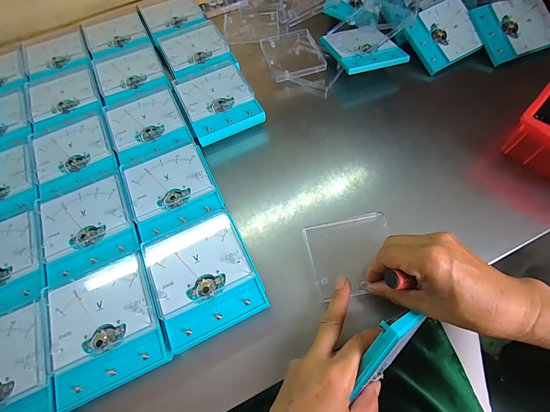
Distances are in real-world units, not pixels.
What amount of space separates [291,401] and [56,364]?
0.214 metres

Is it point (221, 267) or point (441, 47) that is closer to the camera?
point (221, 267)

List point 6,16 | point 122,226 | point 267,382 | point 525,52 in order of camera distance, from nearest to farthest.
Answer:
point 267,382
point 122,226
point 525,52
point 6,16

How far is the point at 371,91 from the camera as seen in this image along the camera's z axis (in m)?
0.436

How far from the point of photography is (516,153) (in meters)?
0.355

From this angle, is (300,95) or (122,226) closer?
(122,226)

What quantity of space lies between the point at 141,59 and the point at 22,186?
25.0 centimetres

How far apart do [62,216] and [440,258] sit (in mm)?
392

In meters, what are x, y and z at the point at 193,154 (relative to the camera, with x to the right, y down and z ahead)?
(-0.102, -0.065, 0.360)

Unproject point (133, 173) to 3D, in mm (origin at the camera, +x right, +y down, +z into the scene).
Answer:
(-175, -40, 354)

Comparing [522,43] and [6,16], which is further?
[6,16]

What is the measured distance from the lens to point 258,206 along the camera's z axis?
0.359 m

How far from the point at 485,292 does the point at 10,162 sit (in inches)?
21.31

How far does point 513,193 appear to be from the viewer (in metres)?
0.355

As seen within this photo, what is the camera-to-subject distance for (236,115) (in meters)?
0.394

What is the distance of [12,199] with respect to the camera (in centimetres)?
35.2

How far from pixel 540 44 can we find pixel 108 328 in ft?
2.245

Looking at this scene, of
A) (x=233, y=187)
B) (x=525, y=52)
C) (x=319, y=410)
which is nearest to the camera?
(x=319, y=410)

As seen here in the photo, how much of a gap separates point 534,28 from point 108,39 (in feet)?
2.212

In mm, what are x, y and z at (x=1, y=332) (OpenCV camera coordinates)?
(-263, 122, 275)

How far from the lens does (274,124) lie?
42.9 centimetres

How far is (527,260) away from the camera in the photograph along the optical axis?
73.4 centimetres

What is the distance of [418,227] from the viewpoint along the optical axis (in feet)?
1.105
